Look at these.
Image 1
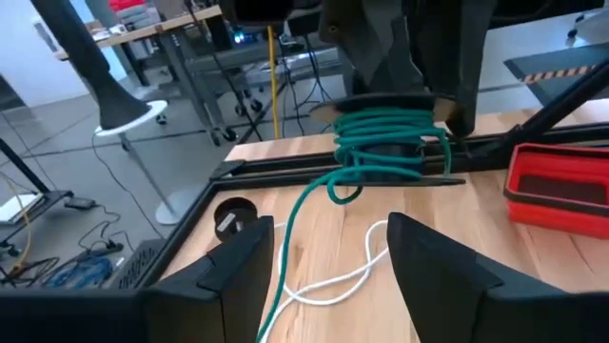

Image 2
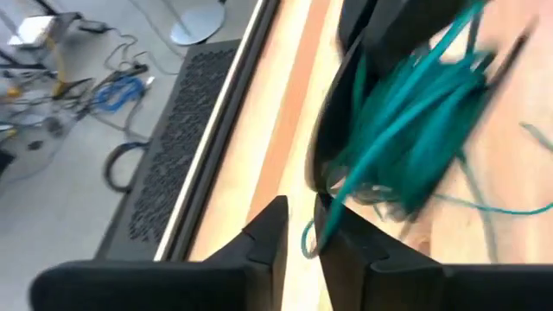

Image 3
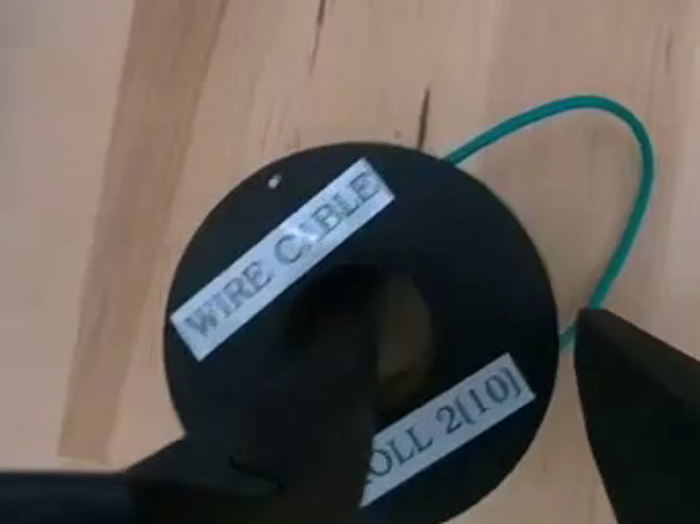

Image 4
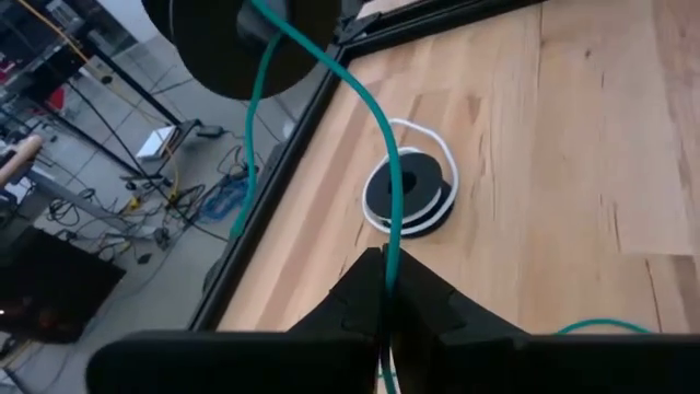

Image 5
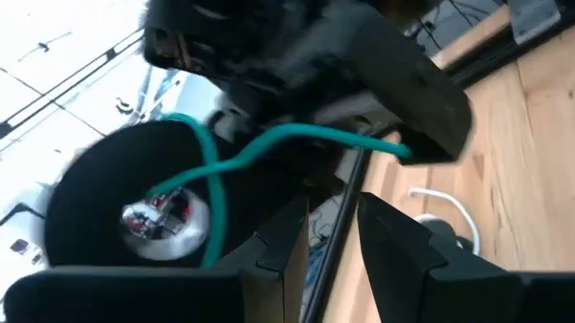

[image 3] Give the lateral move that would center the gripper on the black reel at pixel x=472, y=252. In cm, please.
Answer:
Left 0.3 centimetres.
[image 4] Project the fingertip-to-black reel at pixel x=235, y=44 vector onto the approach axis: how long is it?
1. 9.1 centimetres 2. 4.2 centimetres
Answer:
2. 4.2 centimetres
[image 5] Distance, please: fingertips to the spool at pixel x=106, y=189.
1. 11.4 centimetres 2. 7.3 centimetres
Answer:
2. 7.3 centimetres
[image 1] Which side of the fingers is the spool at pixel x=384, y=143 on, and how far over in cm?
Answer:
Right 2.0 centimetres.
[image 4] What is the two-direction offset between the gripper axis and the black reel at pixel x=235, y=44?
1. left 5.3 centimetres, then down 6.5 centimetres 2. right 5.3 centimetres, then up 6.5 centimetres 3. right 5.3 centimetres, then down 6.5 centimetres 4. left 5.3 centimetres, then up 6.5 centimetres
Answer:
4. left 5.3 centimetres, then up 6.5 centimetres
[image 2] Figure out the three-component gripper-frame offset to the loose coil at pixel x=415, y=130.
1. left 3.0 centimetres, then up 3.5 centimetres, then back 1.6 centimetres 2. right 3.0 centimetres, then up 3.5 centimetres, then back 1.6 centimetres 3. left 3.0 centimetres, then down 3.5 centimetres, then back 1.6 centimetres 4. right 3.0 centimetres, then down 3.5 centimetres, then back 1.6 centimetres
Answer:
2. right 3.0 centimetres, then up 3.5 centimetres, then back 1.6 centimetres
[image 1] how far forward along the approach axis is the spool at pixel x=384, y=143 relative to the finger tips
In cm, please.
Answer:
1.9 centimetres.
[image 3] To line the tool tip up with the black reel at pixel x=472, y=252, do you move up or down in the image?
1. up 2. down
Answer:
1. up
